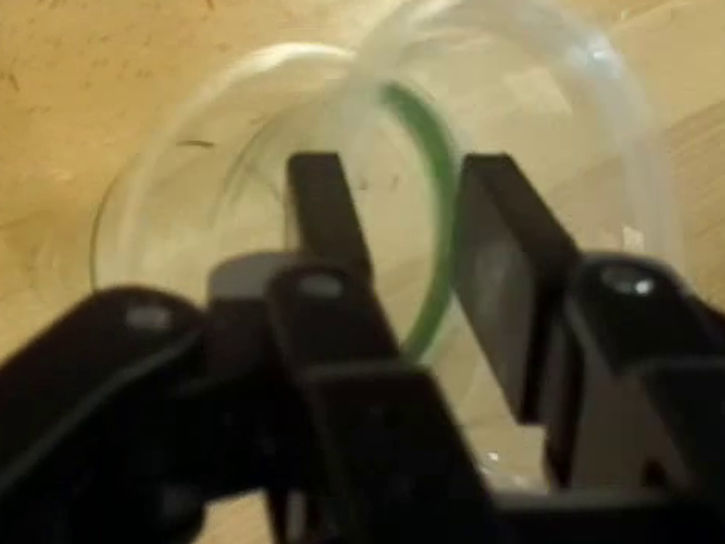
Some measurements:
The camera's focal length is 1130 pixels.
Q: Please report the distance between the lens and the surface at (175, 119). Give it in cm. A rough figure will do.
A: about 34 cm
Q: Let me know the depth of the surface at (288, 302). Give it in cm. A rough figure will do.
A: about 12 cm
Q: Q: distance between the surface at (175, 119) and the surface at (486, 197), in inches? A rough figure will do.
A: about 8 in
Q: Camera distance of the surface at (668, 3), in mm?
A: about 435 mm
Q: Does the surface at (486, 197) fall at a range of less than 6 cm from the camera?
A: nope
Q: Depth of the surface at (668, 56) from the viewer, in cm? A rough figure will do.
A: about 44 cm
